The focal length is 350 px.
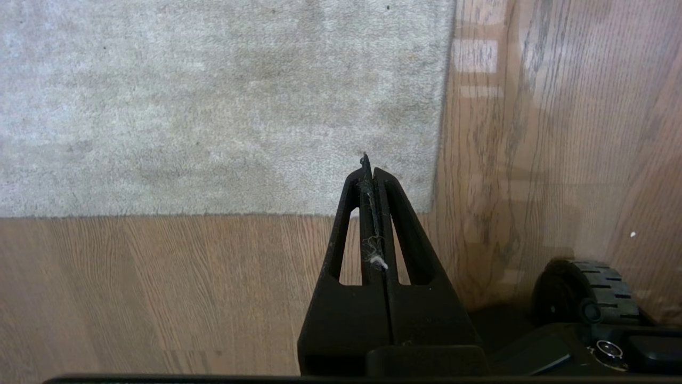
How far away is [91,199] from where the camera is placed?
52.5cm

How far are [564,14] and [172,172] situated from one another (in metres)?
0.555

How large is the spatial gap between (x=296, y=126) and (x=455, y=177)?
0.237 m

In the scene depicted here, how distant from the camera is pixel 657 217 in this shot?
1.672 feet

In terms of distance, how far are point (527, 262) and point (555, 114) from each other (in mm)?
232

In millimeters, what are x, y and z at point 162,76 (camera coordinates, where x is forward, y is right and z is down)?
(449, -235, -156)

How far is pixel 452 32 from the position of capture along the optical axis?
1.390ft

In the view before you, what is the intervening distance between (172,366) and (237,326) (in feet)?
0.570

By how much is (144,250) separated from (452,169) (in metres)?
0.504

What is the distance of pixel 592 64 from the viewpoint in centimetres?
43.6

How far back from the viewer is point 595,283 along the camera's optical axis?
44.1 cm

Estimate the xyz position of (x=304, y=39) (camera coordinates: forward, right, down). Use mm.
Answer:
(426, -47, -193)

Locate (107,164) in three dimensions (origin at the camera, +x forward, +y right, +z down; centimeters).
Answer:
(50.1, -34.4, -4.5)

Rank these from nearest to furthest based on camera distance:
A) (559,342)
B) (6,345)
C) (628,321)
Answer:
1. (559,342)
2. (628,321)
3. (6,345)

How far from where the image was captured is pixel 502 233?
20.80 inches

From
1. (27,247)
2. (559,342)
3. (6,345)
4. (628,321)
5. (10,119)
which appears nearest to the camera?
(559,342)

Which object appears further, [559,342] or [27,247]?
[27,247]

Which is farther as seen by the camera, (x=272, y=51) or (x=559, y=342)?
(x=272, y=51)

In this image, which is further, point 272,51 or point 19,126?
point 19,126

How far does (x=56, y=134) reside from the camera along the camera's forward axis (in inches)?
19.23

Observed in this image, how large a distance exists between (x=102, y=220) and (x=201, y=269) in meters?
0.173

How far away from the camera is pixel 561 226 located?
520mm

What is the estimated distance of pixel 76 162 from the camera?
503 mm
